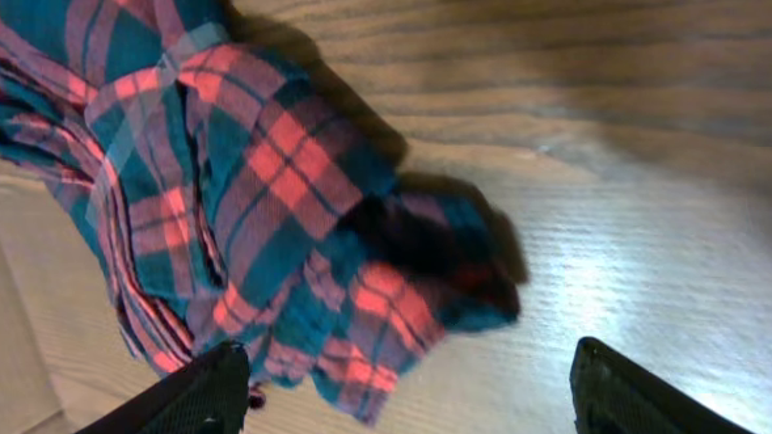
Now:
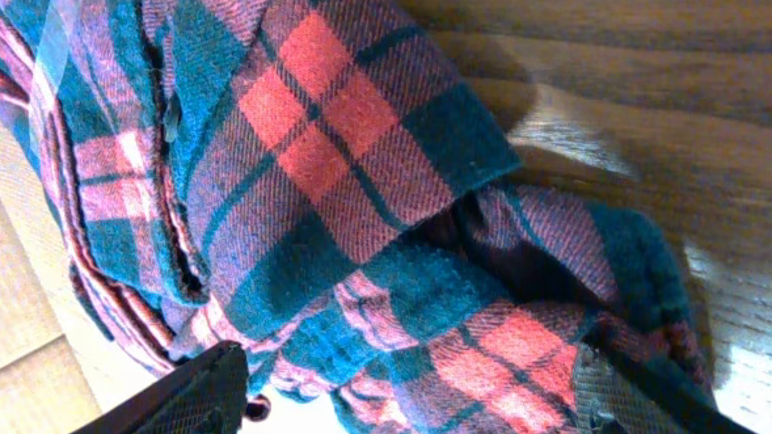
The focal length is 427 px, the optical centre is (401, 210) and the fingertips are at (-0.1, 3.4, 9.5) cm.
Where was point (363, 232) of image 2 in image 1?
[318, 221]
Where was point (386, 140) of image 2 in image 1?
[326, 171]
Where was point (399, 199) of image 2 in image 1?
[335, 200]
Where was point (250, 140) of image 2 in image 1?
[254, 180]
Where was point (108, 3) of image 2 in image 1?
[166, 116]
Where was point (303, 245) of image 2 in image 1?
[286, 234]
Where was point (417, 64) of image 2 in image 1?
[340, 134]
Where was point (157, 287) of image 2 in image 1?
[189, 291]
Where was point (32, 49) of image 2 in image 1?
[104, 148]
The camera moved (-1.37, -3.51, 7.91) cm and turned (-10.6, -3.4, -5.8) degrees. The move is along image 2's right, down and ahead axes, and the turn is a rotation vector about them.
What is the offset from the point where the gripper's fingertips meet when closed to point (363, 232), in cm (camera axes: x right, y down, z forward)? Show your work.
Match in image 1: (318, 221)
Lens distortion: small
Without the rotation = (318, 221) rotated by (10.6, 3.4, 5.8) degrees = (346, 135)
Shift in y = 135 - 232 = -97 px
Pixels from centre = 135 - 210 = -75 px
Depth = (focal length * move down - pixels from centre * move ahead) / shift = (427 * (-3.51) - (-75) * 7.91) / (-97) = (-1498.77 - (-593.25)) / (-97) = -905.52 / (-97) = 9.3 cm
Right of the camera = (x - centre x) * depth / focal length = (363 - 401) * 9.3 / 427 = -0.8 cm
Down from the camera = (y - centre y) * depth / focal length = (232 - 210) * 9.3 / 427 = 0.5 cm
From the fingertips = (right, down, depth) - fingertips = (-0.8, 0.5, 9.3) - (-0.1, 3.4, 9.5) = (-0.7, -2.9, -0.2) cm
Would the fingertips close on that exact spot? no
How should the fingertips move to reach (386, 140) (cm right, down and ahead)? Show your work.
Match in image 1: (326, 171)
Lens distortion: small
Without the rotation = (326, 171) rotated by (10.6, 3.4, 5.8) degrees = (358, 83)
Shift in y = 83 - 140 = -57 px
Pixels from centre = 83 - 210 = -127 px
Depth = (focal length * move down - pixels from centre * move ahead) / shift = (427 * (-3.51) - (-127) * 7.91) / (-57) = (-1498.77 - (-1004.57)) / (-57) = -494.2 / (-57) = 8.7 cm
Right of the camera = (x - centre x) * depth / focal length = (386 - 401) * 8.7 / 427 = -0.3 cm
Down from the camera = (y - centre y) * depth / focal length = (140 - 210) * 8.7 / 427 = -1.4 cm
From the fingertips = (right, down, depth) - fingertips = (-0.3, -1.4, 8.7) - (-0.1, 3.4, 9.5) = (-0.2, -4.8, -0.8) cm
Would the fingertips close on that exact spot? no
